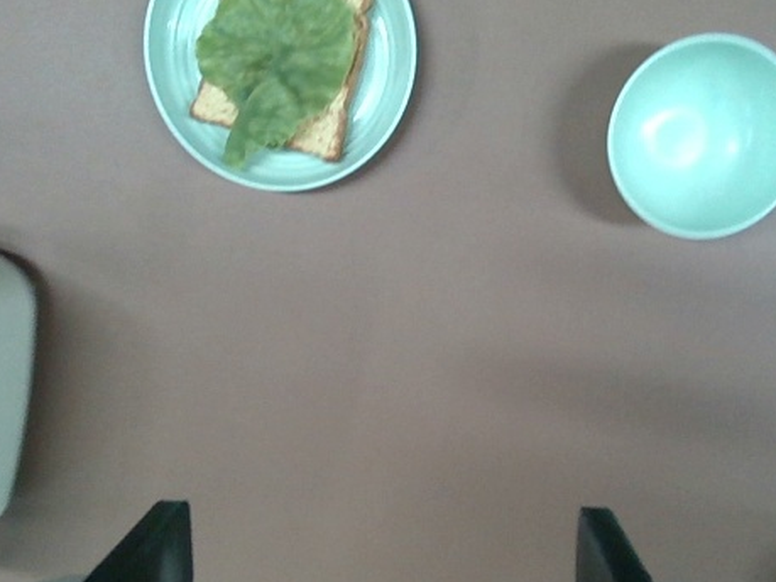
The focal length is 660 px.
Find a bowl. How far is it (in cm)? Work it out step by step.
Position in the image: (709, 126)
Endpoints: (708, 34), (708, 237)
Span in the image = 237 − 34 = 203 px
True span ≈ 13.7 cm
Depth = focal length × true span ÷ span in the image = 660 × 13.7 ÷ 203 = 44.5 cm
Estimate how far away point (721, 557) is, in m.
0.561
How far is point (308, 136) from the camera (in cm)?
48.2
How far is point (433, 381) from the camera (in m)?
0.540
